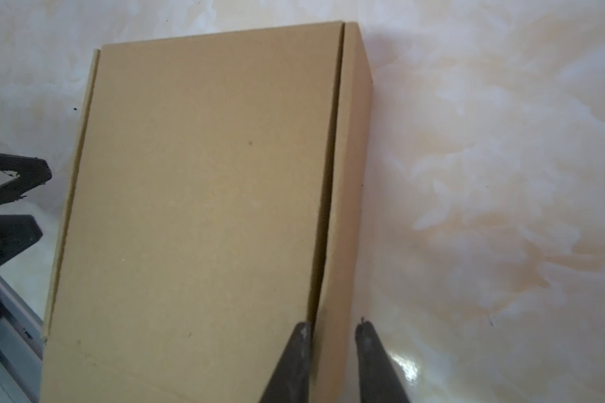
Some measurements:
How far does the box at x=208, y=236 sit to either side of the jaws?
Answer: I'd say 0.055 m to the left.
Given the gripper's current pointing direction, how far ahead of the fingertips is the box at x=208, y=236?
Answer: 0.034 m along the approach axis.
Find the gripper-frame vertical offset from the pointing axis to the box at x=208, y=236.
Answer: Should be 0.015 m up.
